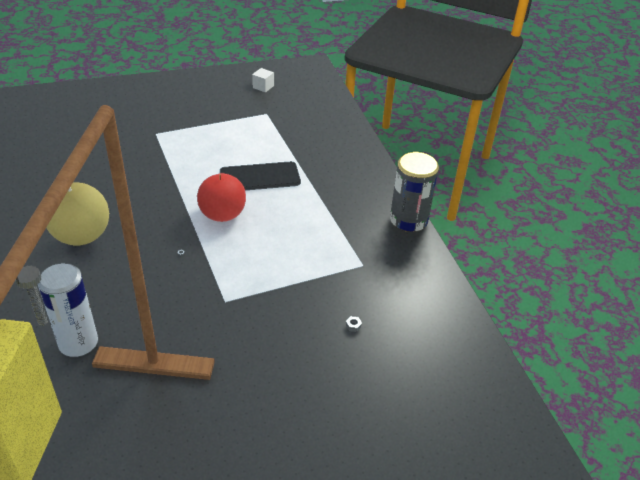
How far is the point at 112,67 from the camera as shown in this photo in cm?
280.1

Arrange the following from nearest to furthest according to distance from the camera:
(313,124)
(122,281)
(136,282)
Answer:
(136,282)
(122,281)
(313,124)

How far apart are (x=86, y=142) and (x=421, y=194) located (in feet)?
2.020

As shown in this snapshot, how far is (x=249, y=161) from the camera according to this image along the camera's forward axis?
1.302m

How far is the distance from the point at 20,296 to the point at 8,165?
13.45 inches

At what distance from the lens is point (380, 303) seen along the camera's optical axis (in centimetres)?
105.2

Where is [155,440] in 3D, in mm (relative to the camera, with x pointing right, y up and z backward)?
(-204, -249, -865)

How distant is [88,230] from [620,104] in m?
2.616

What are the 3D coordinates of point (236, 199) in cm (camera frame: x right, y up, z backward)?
(-13.6, 6.6, -113.1)

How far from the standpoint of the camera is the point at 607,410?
1685mm

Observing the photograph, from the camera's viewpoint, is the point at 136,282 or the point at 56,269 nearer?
the point at 136,282

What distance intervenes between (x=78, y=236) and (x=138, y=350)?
1.236 ft

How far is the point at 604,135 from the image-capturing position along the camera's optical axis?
2.589 meters

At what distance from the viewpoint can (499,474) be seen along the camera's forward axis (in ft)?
2.792

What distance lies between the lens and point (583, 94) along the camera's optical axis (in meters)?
2.806

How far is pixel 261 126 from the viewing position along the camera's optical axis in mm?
1391

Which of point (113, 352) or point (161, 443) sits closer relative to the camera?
point (161, 443)
